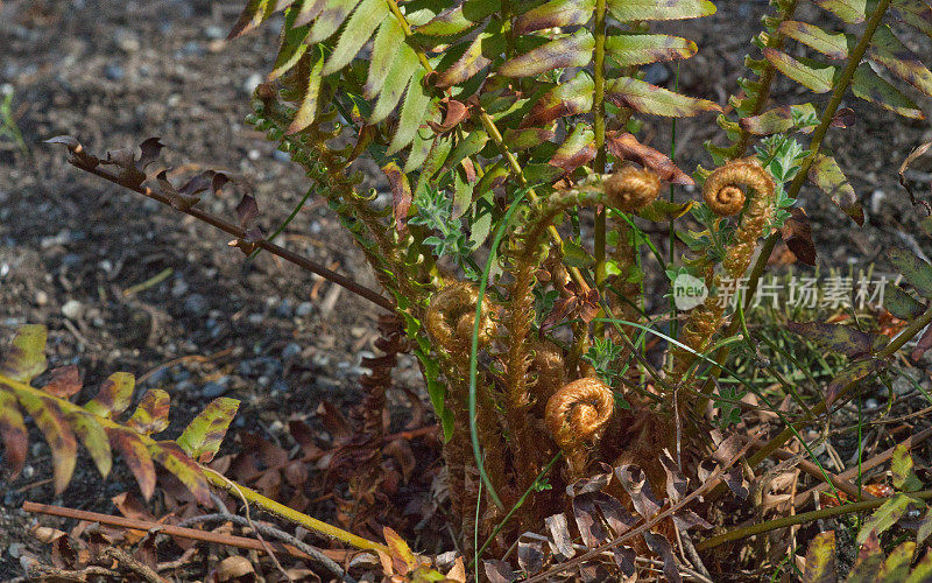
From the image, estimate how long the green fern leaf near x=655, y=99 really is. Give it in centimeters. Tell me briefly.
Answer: close to 4.8 centimeters
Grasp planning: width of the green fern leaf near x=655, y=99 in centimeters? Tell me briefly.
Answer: Somewhere near 1.1 centimeters.
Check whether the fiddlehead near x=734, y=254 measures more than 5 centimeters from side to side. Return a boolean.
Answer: false
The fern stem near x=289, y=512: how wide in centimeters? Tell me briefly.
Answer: Something like 0.5 centimeters.
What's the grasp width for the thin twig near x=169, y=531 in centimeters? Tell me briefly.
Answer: Around 0.4 centimeters, I'd say.
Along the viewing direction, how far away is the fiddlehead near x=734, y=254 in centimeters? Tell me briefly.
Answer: Maybe 53.0 centimeters.
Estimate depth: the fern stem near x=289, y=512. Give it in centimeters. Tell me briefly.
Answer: It's roughly 55.2 centimeters from the lens.
